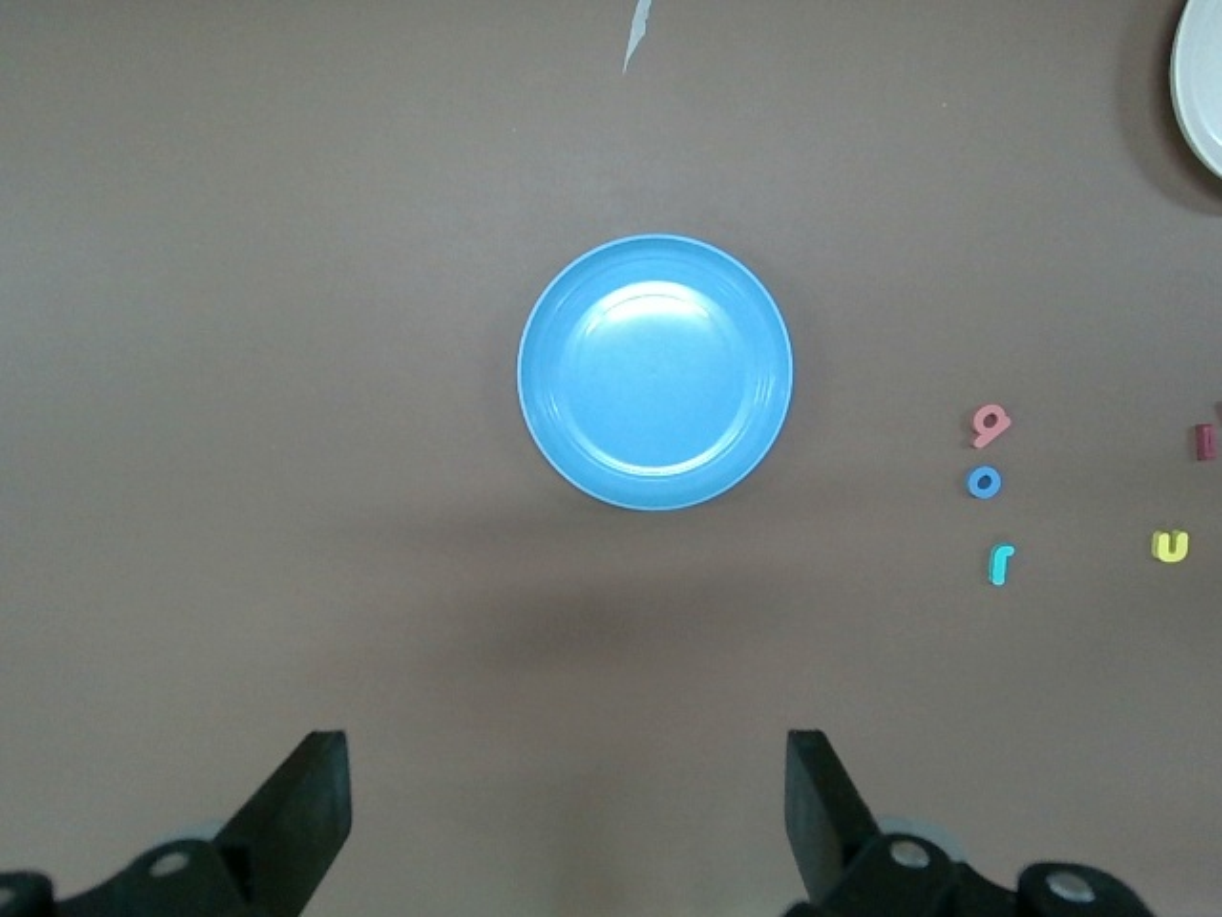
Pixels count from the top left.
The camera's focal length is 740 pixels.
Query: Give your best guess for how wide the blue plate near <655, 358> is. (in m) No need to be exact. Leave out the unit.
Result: 0.20
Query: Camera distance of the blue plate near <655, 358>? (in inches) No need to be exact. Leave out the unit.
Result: 22
